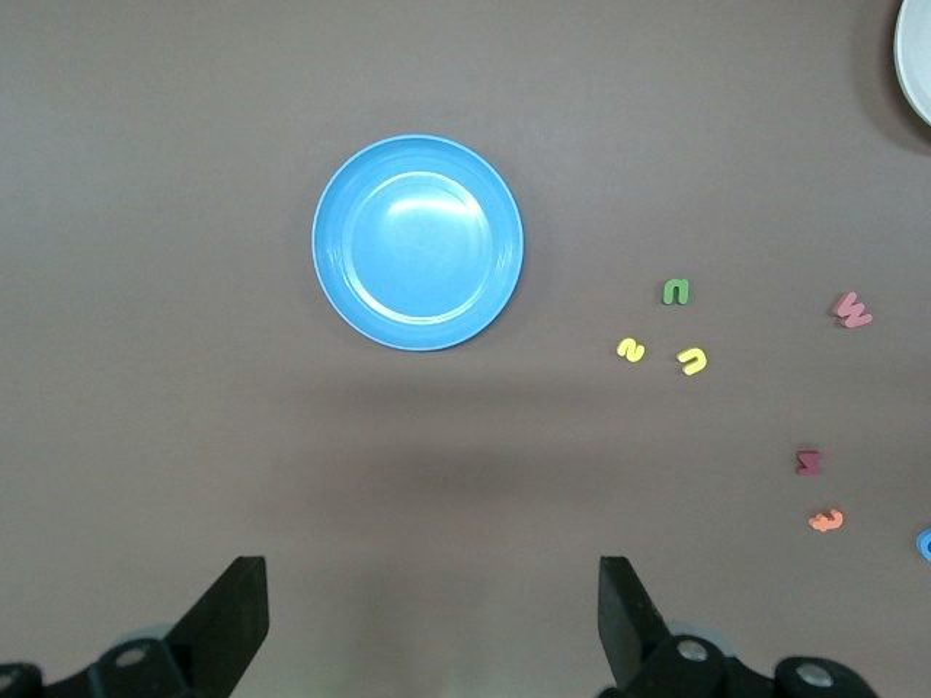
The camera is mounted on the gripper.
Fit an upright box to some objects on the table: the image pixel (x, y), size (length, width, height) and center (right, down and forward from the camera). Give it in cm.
1. blue plate: [418, 242], [19.2, 19.2, 1.9], [-4.4, -9.9, 53.8] cm

